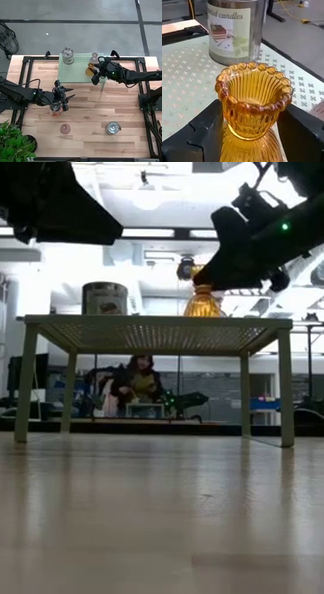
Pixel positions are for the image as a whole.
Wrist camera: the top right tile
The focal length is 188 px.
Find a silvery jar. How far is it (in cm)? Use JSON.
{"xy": [234, 22], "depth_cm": 22.6}
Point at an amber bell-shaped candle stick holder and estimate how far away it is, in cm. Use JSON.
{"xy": [252, 106], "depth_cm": 8.5}
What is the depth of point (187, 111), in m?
0.189
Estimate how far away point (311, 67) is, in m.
2.076
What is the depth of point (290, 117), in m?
0.083
